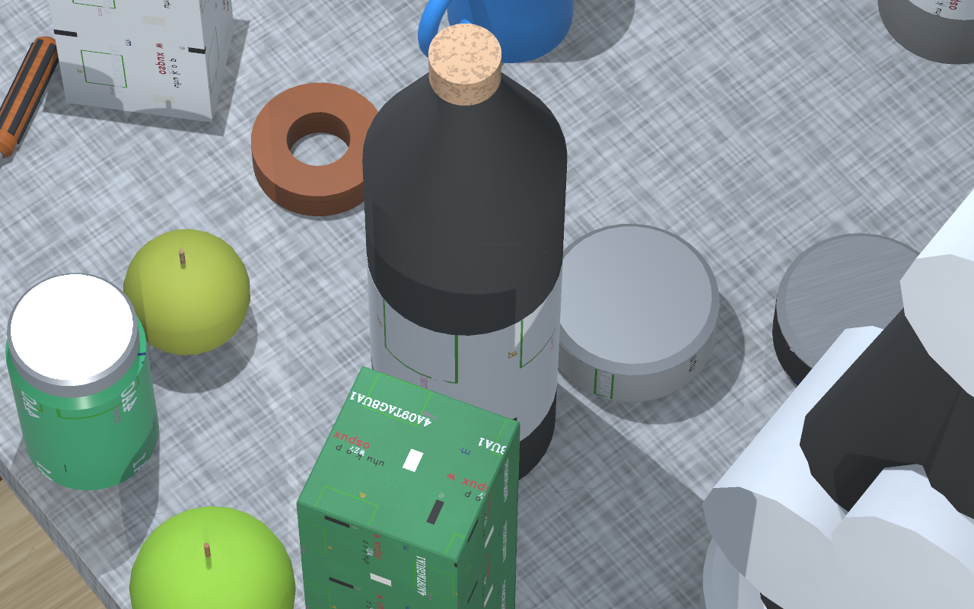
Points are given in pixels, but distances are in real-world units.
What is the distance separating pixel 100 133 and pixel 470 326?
1.058 ft

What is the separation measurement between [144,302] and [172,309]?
0.049 ft

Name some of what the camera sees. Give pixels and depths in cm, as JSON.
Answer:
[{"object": "can", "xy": [635, 313], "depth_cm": 173.2}, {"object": "jar", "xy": [81, 381], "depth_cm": 163.1}]

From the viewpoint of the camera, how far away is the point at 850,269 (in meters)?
1.745

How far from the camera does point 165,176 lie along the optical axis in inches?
71.28

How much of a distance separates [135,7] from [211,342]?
16.8 centimetres

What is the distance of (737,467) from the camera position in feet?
5.084

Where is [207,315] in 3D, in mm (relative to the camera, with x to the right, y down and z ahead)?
(-134, 5, 1718)

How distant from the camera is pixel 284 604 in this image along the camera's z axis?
164.2 cm

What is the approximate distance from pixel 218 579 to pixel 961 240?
0.469m

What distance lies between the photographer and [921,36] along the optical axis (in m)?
1.835

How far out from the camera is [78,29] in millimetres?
1771

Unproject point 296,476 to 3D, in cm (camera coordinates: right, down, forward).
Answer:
(-9.1, 8.2, 172.6)

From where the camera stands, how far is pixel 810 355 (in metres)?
1.722

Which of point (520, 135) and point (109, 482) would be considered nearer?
point (520, 135)

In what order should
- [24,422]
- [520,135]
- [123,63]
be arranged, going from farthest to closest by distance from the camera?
[123,63] > [24,422] > [520,135]

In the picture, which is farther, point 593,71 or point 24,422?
point 593,71

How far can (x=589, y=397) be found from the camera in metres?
1.748
